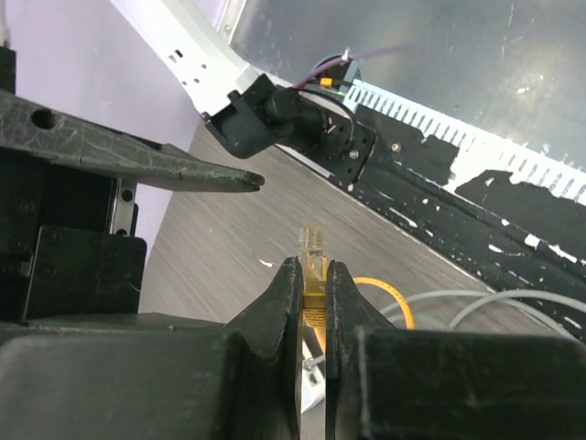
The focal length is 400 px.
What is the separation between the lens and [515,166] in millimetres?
365

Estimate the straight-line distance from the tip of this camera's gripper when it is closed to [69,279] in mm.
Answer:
108

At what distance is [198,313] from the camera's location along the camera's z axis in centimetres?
68.8

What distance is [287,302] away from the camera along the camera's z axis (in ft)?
0.318

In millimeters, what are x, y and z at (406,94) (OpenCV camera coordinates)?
(132, -145, 449)

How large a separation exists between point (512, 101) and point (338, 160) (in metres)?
0.208

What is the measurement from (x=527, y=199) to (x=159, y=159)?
338 mm

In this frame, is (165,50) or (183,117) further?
(183,117)

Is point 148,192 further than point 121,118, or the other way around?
point 148,192

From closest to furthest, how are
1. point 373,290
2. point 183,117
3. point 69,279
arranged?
point 69,279
point 373,290
point 183,117

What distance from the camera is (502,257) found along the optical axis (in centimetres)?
36.9

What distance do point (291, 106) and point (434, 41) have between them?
0.176m

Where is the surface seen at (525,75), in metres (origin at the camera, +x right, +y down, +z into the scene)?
(0.224, -0.139, 0.365)

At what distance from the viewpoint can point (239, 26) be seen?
663 millimetres

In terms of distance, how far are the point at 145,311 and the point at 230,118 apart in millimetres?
522

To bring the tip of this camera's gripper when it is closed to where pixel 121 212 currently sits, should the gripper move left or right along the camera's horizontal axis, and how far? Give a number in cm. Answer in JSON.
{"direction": "left", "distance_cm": 9.3}

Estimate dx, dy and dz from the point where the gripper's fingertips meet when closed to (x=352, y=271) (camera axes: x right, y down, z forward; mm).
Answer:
(67, 45, 334)

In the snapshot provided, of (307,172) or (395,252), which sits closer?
(395,252)

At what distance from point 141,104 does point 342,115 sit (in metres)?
0.366

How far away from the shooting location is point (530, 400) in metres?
0.029

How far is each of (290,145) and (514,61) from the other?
259 millimetres

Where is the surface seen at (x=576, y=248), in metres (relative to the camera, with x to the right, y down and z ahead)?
(0.247, 0.025, 0.326)

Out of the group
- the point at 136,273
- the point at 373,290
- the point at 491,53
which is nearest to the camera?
the point at 136,273

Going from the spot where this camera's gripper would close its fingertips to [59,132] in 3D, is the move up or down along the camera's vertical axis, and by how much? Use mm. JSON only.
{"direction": "up", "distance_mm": 51}

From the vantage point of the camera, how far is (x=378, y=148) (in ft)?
1.535

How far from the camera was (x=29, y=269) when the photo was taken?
6.83 inches

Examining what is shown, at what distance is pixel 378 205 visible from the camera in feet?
1.525
